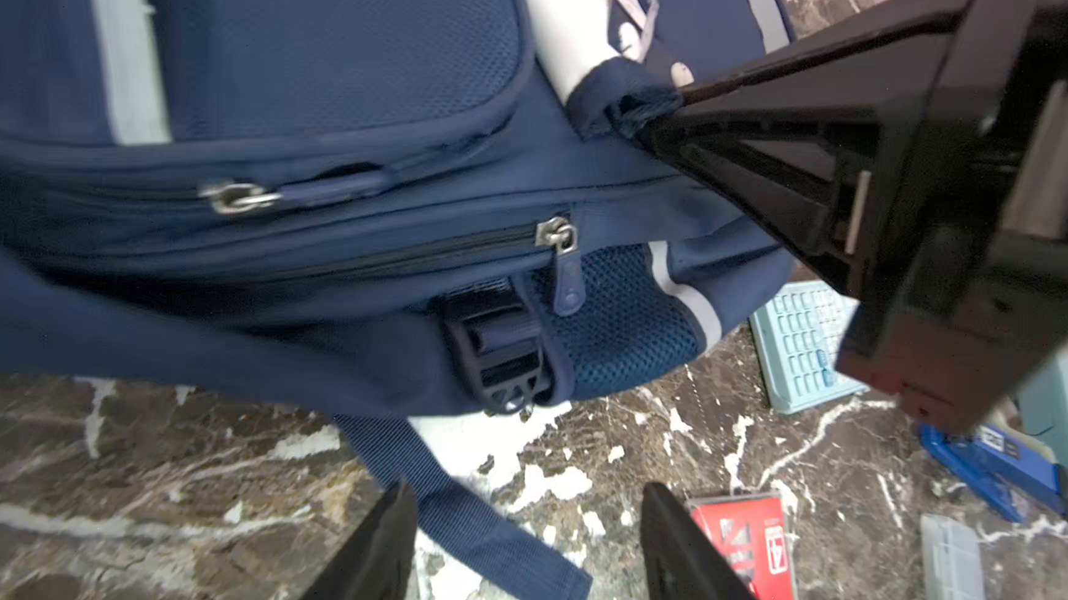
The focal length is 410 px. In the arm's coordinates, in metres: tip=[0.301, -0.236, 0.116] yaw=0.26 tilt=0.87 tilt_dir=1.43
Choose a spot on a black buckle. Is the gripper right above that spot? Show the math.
Black buckle: pixel (499, 349)
Going straight down, the gripper lands at: (421, 463)
Error right in the picture ≈ 0.008 m
Error up in the picture ≈ 0.038 m
Picture right, in the arm's axes = (cos(yaw), sin(yaw)) = (cos(0.26), sin(0.26)) = (0.966, 0.257)
Picture up, in the arm's axes = (-sin(yaw), cos(yaw)) = (-0.257, 0.966)
Move = error right · picture right + error up · picture up = 0.008 · (0.966, 0.257) + 0.038 · (-0.257, 0.966) = (-0.002, 0.039) m
New position = tip + move = (0.301, -0.236) + (-0.002, 0.039) = (0.299, -0.197) m
Distance to move = √((-0.002)² + 0.039²) = 0.039 m
Lined up (within 0.02 m)? 0.039 ≥ 0.02, so no
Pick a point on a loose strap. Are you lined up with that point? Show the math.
Loose strap: pixel (473, 515)
Going straight down, the gripper lands at: (421, 463)
Error right in the picture ≈ 0.024 m
Error up in the picture ≈ -0.021 m
Picture right, in the arm's axes = (cos(yaw), sin(yaw)) = (cos(0.26), sin(0.26)) = (0.966, 0.257)
Picture up, in the arm's axes = (-sin(yaw), cos(yaw)) = (-0.257, 0.966)
Move = error right · picture right + error up · picture up = 0.024 · (0.966, 0.257) + (-0.021) · (-0.257, 0.966) = (0.029, -0.014) m
New position = tip + move = (0.301, -0.236) + (0.029, -0.014) = (0.330, -0.250) m
Distance to move = √(0.029² + (-0.014)²) = 0.032 m
Lined up (within 0.02 m)? 0.032 ≥ 0.02, so no
